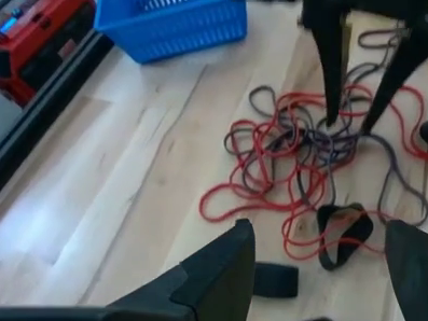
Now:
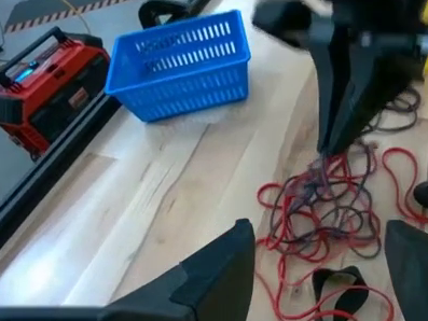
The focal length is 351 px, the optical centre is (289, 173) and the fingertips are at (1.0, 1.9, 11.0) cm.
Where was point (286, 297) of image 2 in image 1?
[290, 233]
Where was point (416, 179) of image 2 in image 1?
[422, 117]
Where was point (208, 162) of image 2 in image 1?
[207, 103]
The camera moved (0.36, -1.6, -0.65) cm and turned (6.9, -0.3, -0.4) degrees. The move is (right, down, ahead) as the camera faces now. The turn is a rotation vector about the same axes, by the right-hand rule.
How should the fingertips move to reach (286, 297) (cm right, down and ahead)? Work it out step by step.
In image 1: (290, 233)
Lens distortion: small
With the camera's turn undone = (290, 233) rotated by (-6.9, 0.3, 0.4) degrees = (291, 278)
Shift in y = 278 − 297 = -19 px
Pixels from centre = 278 − 173 = 105 px
Depth = (focal length × move down − pixels from centre × move ahead) / shift = (351 × (-1.6) − 105 × (-0.65)) / (-19) = (-561.6 − (-68.25)) / (-19) = -493.35 / (-19) = 26.0 cm
Right of the camera = (x − centre x) × depth / focal length = (286 − 289) × 26.0 / 351 = -0.2 cm
Down from the camera = (y − centre y) × depth / focal length = (297 − 173) × 26.0 / 351 = 9.2 cm
From the fingertips = (right, down, depth) − fingertips = (-0.2, 9.2, 26.0) − (1.0, 1.9, 11.0) = (-1.2, 7.3, 15.0) cm
Would the fingertips close on that exact spot? no
